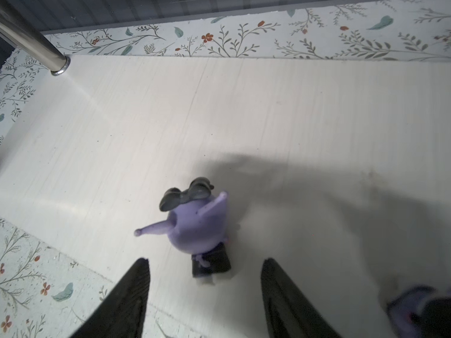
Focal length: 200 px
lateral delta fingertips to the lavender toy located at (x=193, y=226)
Left: 0.5cm
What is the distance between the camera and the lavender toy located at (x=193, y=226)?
Approx. 10.6cm
